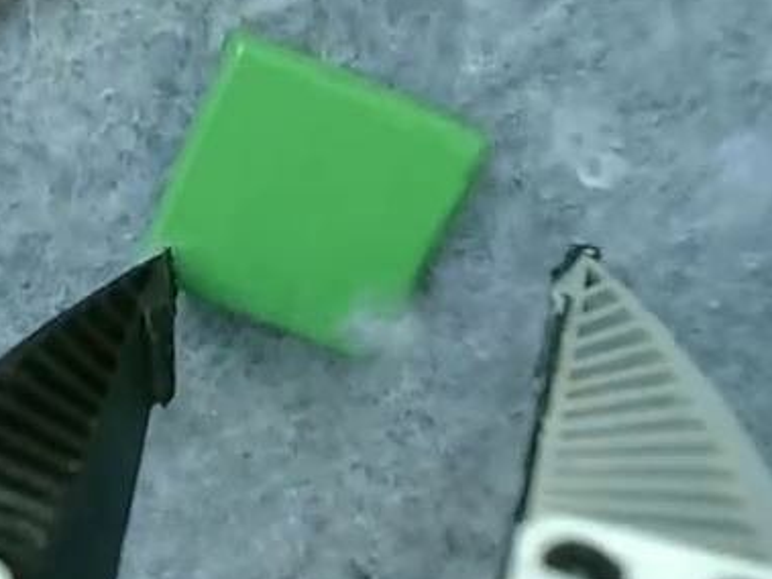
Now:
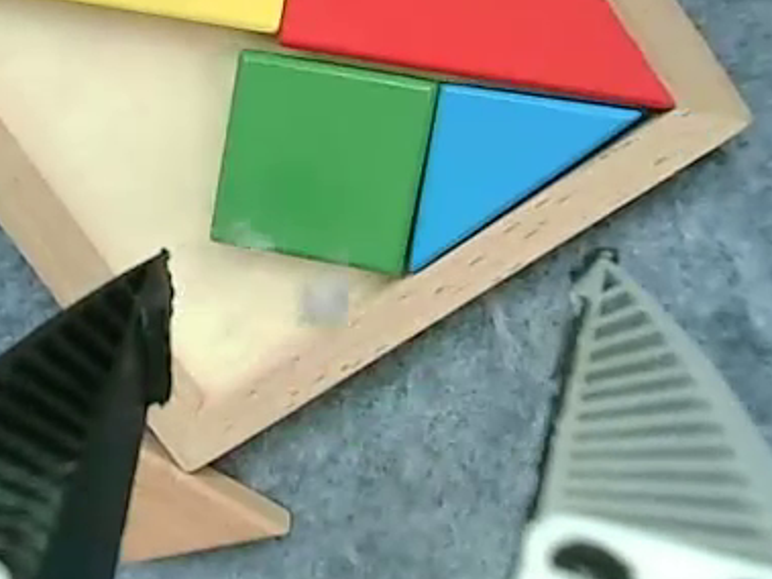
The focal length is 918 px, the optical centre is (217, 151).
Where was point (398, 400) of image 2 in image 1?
[25, 43]
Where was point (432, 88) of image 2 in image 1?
out of view
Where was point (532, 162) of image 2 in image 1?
out of view
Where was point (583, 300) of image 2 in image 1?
on the gripper
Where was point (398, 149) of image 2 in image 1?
out of view
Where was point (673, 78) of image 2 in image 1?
out of view
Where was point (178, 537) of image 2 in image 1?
out of view
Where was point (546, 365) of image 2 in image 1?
out of view
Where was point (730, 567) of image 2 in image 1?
on the gripper
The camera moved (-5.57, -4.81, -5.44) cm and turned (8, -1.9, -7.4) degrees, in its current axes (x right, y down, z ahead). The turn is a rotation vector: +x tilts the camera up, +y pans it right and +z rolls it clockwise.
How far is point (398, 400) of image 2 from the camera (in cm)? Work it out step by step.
In image 1: (25, 43)
Lens distortion: small
Without the rotation = (25, 43) rotated by (-8, 1.9, 7.4) degrees = (65, 150)
Disparity in x = 65 − 398 = -333 px
Pixels from centre = 65 − 217 = -152 px
Depth = (focal length × move right − pixels from centre × move ahead) / disparity = (918 × (-5.57) − (-152) × (-5.44)) / (-333) = (-5113.26 − 826.88) / (-333) = -5940.14 / (-333) = 17.8 cm
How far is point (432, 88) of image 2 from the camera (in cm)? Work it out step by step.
In image 1: out of view, so can't triangulate
Depth ≈ 15.9 cm
